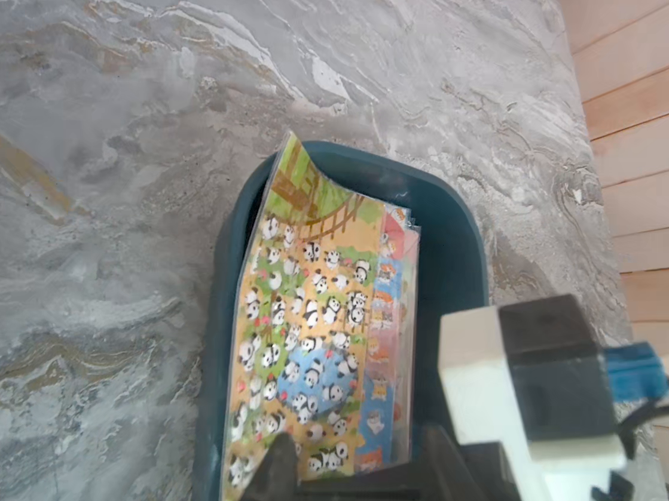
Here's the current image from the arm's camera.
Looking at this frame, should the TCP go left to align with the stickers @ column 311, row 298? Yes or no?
Yes.
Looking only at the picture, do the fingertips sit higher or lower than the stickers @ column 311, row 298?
The fingertips are lower in the picture.
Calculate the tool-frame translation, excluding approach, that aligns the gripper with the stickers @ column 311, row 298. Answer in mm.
Aligning the claw with the stickers @ column 311, row 298 in gripper coordinates takes 25mm to the left and 40mm down.
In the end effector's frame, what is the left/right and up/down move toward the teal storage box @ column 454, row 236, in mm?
The alignment correction needed for the teal storage box @ column 454, row 236 in the gripper frame is 58mm to the right and 32mm down.
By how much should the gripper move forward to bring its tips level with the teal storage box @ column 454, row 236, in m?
0.152m.
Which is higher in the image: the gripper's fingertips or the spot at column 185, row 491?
The gripper's fingertips are higher in the image.
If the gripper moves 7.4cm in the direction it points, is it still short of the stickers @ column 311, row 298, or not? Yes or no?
Yes.
